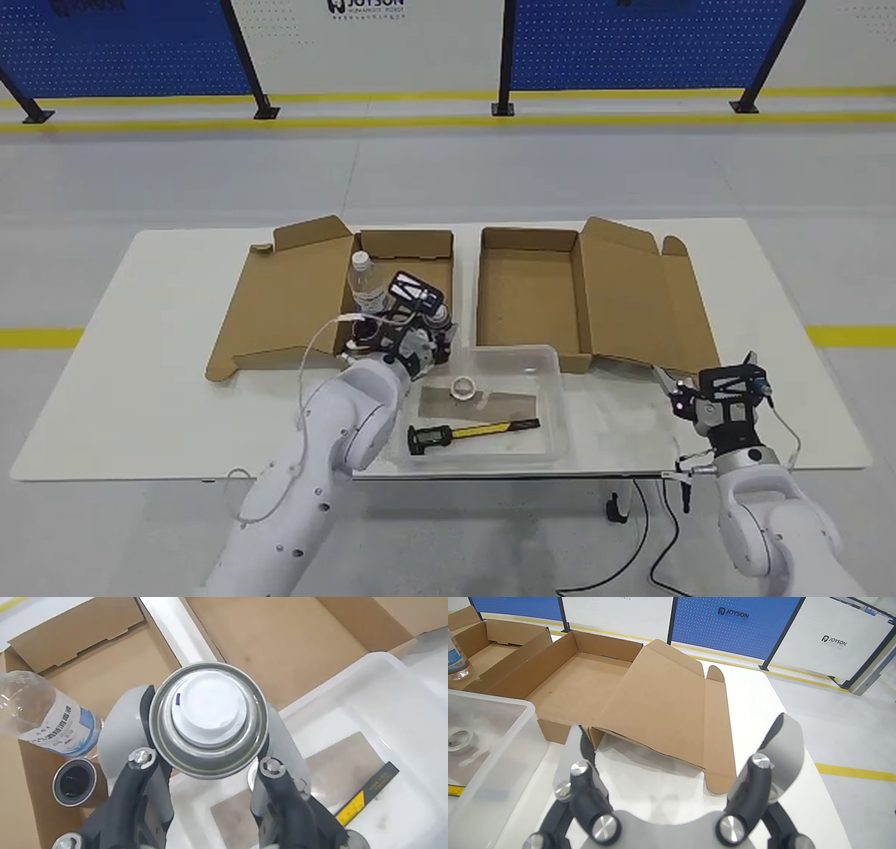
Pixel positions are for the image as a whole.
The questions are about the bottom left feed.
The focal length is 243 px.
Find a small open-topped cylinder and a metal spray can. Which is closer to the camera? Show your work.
Small open-topped cylinder: at (75, 781), depth ≈ 26.9 cm
Metal spray can: at (209, 729), depth ≈ 8.9 cm
Comparison: 8.9 < 26.9
Answer: metal spray can
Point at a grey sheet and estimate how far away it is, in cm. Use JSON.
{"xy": [344, 759], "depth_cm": 29.4}
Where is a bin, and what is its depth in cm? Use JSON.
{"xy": [395, 661], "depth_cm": 23.5}
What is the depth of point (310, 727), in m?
0.31
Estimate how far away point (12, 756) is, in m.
0.28
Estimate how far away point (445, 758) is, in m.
0.23
